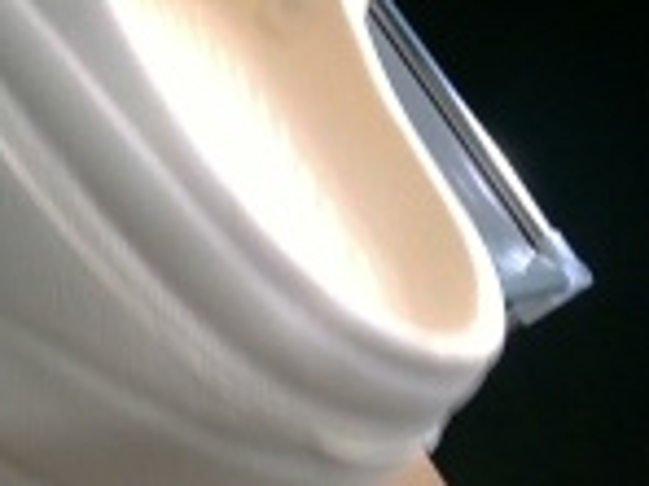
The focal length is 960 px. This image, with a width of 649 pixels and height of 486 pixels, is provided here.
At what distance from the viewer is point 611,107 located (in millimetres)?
1134

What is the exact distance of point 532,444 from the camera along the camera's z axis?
1.159m

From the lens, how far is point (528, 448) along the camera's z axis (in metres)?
1.161

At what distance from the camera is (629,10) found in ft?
3.713

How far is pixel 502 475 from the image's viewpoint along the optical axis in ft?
3.854

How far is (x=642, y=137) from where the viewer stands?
44.00 inches

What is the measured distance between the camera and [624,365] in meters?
1.113

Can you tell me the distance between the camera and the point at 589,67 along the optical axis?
45.23 inches

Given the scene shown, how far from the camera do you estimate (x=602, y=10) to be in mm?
1143
